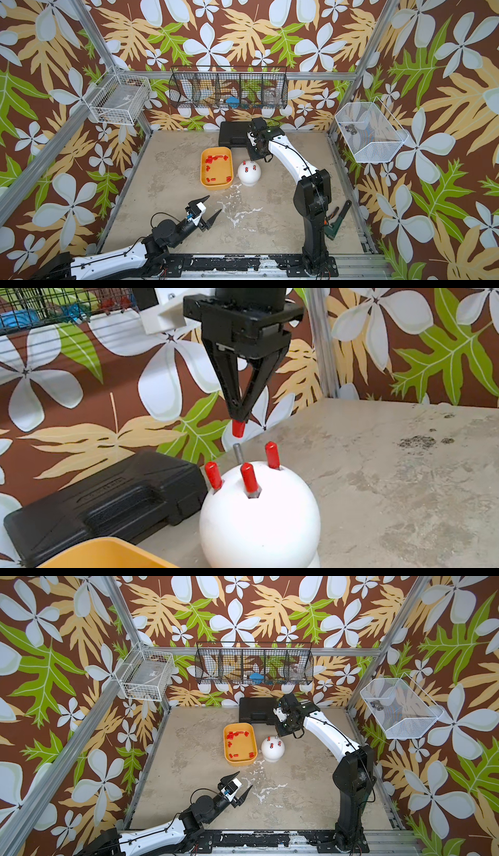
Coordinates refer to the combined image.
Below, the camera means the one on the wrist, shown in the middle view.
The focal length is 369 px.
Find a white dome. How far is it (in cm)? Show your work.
Pixel: (261, 528)
Opposite edges: (202, 550), (319, 510)
Size in the image = sqrt((319 - 202)^2 + (550 - 510)^2) = 124 px
Physical size ≈ 11.0 cm
Depth = focal length * physical size / size in the image = 369 * 11.0 / 124 = 32.7 cm
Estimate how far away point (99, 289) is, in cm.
56.1
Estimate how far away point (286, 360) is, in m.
0.867
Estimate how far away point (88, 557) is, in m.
0.395
